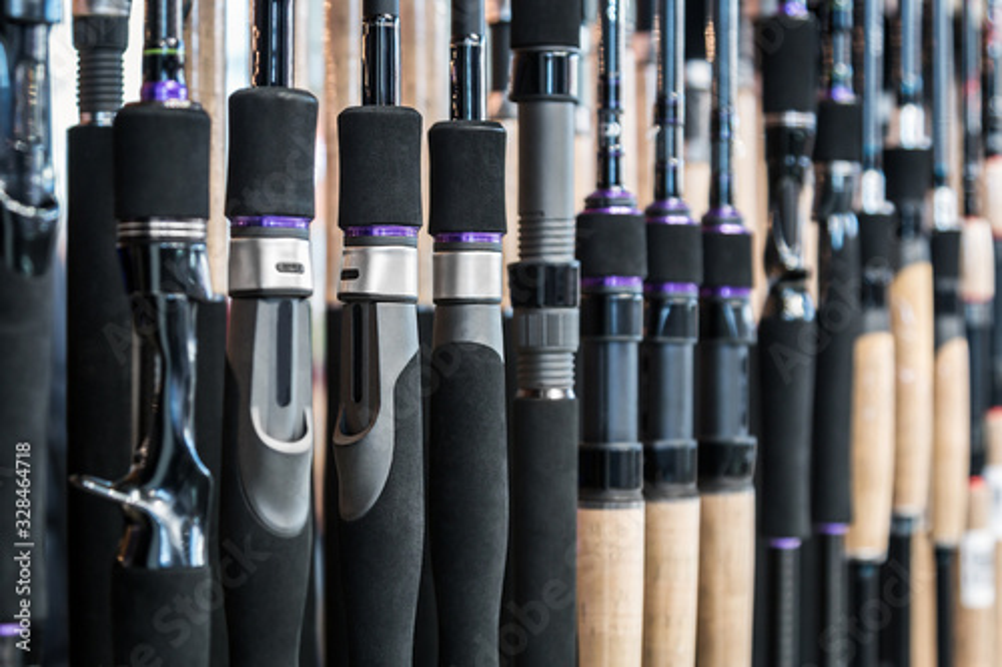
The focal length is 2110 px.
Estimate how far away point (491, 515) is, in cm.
76.8
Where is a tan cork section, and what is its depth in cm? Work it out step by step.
Location: (912, 387)
Edge pixels: (912, 265), (912, 515)
Apparent span = 515 − 265 = 250 px
Real span ≈ 12.1 cm
Depth = focal length × real span / apparent span = 2110 × 12.1 / 250 = 102.1 cm
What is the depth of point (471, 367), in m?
0.766
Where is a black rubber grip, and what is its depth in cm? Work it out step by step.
Location: (95, 387)
Edge pixels: (95, 127), (95, 663)
Apparent span = 663 − 127 = 536 px
Real span ≈ 18.7 cm
Depth = focal length × real span / apparent span = 2110 × 18.7 / 536 = 73.6 cm
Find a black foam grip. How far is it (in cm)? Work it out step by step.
Location: (469, 499)
Edge pixels: (465, 343), (469, 663)
Apparent span = √((469 − 465)² + (663 − 343)²) = 320 px
Real span ≈ 11.7 cm
Depth = focal length × real span / apparent span = 2110 × 11.7 / 320 = 77.1 cm
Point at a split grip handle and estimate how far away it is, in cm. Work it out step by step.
Location: (269, 475)
Edge pixels: (265, 663), (269, 299)
Apparent span = √((269 − 265)² + (663 − 299)²) = 364 px
Real span ≈ 12.4 cm
Depth = focal length × real span / apparent span = 2110 × 12.4 / 364 = 71.9 cm
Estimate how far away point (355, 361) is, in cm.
74.1
